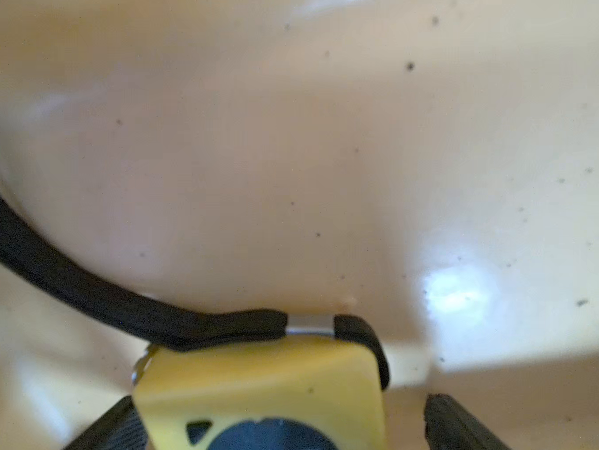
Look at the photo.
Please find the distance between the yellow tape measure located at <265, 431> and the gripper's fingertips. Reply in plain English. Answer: Straight-line range from the fingertips to the yellow tape measure located at <265, 431>: 0.022m.
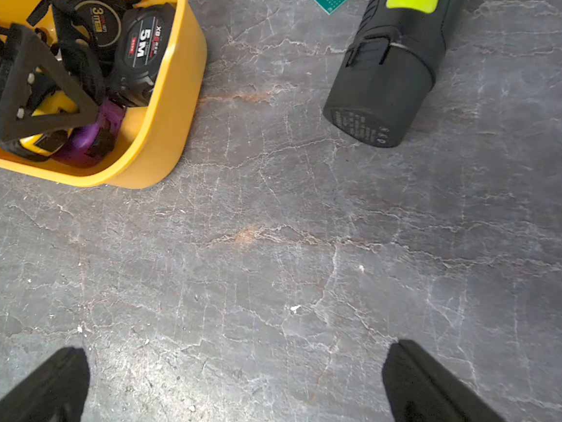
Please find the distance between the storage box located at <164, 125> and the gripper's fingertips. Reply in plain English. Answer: Straight-line range from the fingertips to the storage box located at <164, 125>: 0.163m.
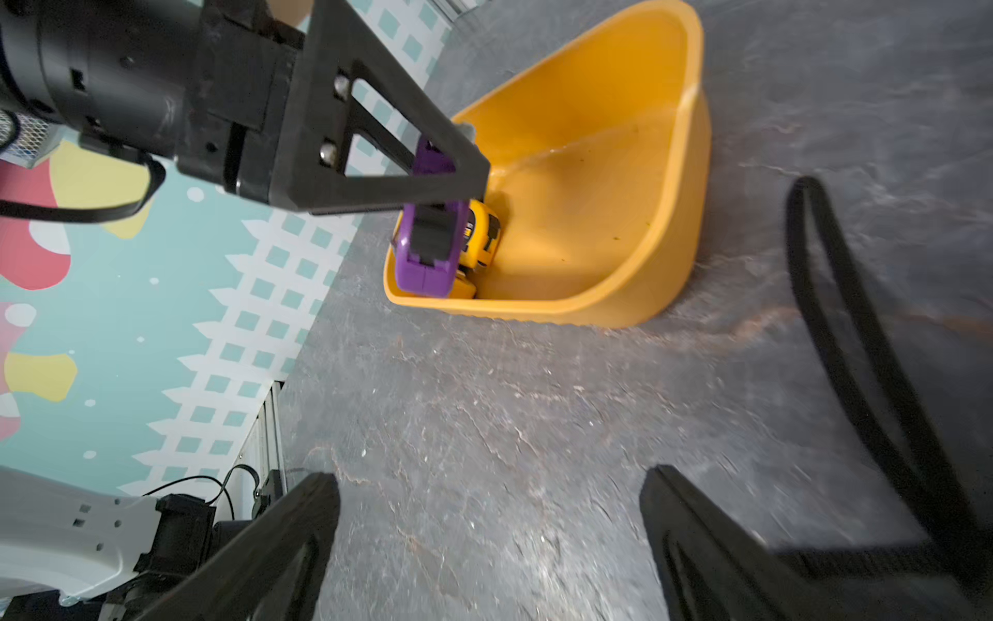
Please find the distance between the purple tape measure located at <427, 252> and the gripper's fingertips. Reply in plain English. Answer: Straight-line range from the fingertips to the purple tape measure located at <427, 252>: 0.109m.
